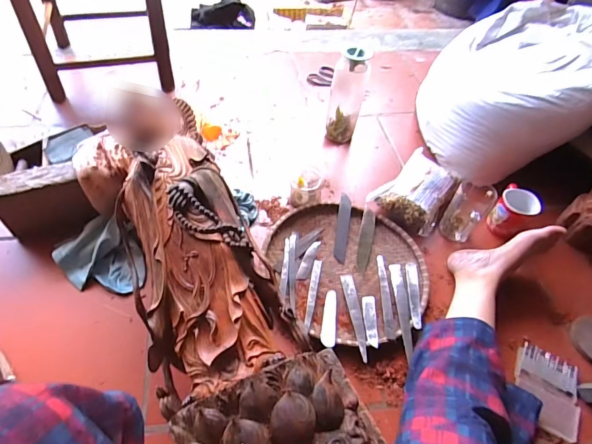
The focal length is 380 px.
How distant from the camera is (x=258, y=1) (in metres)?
1.69

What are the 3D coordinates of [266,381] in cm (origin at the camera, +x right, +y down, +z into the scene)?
(-3.5, 18.4, 43.6)

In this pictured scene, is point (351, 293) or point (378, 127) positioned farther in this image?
point (378, 127)

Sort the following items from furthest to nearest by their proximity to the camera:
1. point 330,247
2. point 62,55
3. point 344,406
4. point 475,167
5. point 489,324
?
point 62,55 → point 475,167 → point 330,247 → point 489,324 → point 344,406

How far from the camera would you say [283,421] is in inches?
16.38

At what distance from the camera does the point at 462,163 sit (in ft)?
3.66

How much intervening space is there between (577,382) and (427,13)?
1.89 m

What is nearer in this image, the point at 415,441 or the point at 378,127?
the point at 415,441

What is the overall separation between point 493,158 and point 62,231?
1.07 meters

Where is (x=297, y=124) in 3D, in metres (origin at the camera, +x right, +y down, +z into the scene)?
(0.003, -0.293, 1.145)

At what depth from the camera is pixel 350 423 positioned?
1.512ft

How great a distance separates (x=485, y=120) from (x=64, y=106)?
3.996ft

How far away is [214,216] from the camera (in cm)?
55.3

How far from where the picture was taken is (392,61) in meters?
1.43

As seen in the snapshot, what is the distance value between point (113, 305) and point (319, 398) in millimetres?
465

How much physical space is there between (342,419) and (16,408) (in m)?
0.35

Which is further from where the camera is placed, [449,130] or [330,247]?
[449,130]

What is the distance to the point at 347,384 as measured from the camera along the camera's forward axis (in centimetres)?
59.2

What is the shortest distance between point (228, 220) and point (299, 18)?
5.037 feet

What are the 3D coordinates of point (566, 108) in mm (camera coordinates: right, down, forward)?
(612, -258, 918)

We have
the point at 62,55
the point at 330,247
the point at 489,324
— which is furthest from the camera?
the point at 62,55

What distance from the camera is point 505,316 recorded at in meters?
0.84

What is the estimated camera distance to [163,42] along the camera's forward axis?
44.07 inches
